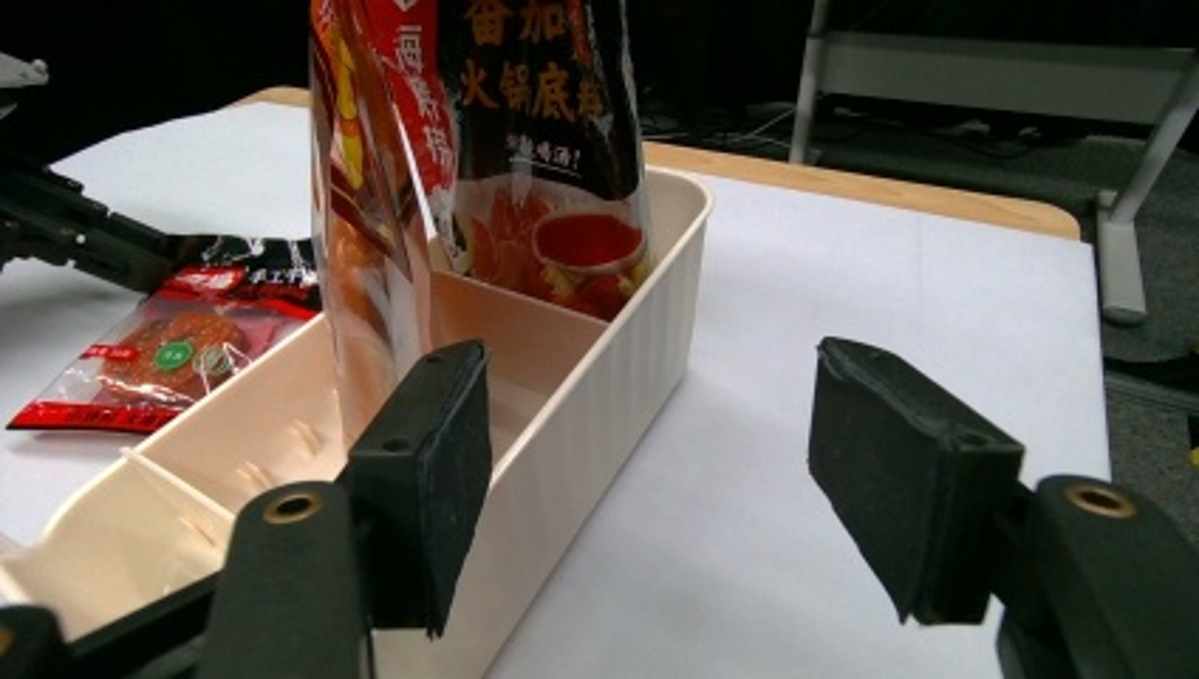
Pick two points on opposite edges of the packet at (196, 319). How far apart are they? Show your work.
Physical size ≈ 15.6 cm
Opposite edges: (53, 429), (300, 240)
Size in pixels = √((300 − 53)² + (429 − 240)²) = 311 px
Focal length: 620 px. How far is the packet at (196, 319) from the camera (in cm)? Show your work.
Depth = focal length × physical size / size in pixels = 620 × 15.6 / 311 = 31.1 cm
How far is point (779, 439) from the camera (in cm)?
26.4
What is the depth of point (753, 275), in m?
0.35
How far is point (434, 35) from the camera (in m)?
0.23
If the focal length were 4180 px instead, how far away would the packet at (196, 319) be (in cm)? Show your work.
Depth = focal length × physical size / size in pixels = 4180 × 15.6 / 311 = 209.7 cm
